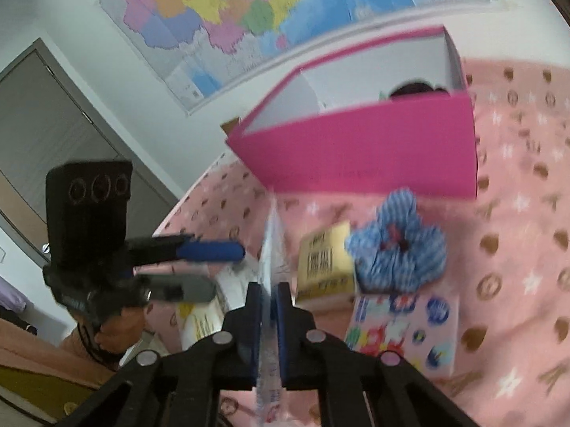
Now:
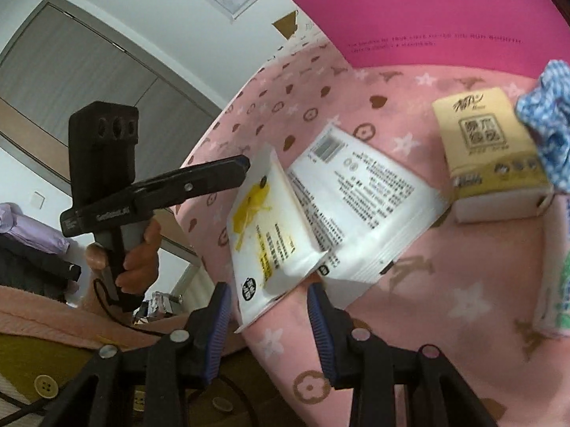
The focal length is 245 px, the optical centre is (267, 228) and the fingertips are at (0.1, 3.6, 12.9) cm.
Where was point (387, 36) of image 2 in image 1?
[289, 174]
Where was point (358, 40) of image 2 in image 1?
[270, 175]
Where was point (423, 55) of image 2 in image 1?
[315, 185]
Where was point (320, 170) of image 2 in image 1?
[232, 280]
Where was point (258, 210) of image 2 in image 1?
[195, 305]
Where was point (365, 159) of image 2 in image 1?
[257, 275]
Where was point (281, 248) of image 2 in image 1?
[208, 331]
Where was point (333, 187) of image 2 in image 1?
[238, 292]
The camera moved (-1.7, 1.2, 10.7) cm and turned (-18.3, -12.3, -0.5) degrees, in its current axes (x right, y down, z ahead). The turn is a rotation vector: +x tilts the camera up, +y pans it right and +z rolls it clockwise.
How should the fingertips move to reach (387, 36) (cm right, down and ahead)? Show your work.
In image 1: (289, 174)
Lens distortion: too large to triangulate
Depth by eye ≈ 14.1 cm
Right of the camera ≈ 10.3 cm
Down from the camera ≈ -16.6 cm
Offset = (right, down, depth) - fingertips = (10.3, -16.6, 14.1) - (0.1, 3.6, 12.9) = (10.2, -20.2, 1.2) cm
Between the fingers? no
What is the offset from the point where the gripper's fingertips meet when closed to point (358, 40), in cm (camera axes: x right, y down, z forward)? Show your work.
In image 1: (270, 175)
Lens distortion: too large to triangulate
Depth by eye ≈ 16.8 cm
Right of the camera ≈ 8.7 cm
Down from the camera ≈ -17.8 cm
Offset = (right, down, depth) - fingertips = (8.7, -17.8, 16.8) - (0.1, 3.6, 12.9) = (8.6, -21.4, 3.9) cm
Between the fingers? no
